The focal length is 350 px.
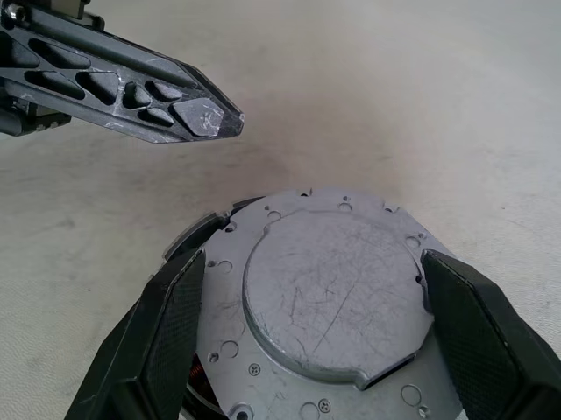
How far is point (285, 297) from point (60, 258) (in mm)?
135

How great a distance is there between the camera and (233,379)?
0.266 feet

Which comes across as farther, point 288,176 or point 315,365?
point 288,176

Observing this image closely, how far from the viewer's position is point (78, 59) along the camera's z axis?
4.01 inches

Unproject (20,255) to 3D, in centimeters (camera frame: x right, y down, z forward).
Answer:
(-12.8, 2.3, 17.2)

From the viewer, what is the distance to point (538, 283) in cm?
13.6

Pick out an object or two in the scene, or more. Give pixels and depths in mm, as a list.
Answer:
- lid [329, 303]: 90 mm

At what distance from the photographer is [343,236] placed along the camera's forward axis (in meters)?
0.104

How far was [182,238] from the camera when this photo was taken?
115mm

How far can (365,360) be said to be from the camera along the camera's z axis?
8.0 centimetres

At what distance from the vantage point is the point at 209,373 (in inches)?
3.24

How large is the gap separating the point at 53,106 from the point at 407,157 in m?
0.170

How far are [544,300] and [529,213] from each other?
4.7 centimetres

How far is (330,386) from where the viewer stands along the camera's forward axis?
79mm

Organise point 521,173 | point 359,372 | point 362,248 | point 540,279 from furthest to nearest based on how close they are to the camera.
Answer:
point 521,173
point 540,279
point 362,248
point 359,372

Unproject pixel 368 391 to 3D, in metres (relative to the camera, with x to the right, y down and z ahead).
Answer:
(0.021, 0.041, 0.078)

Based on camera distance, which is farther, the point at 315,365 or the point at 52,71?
the point at 52,71
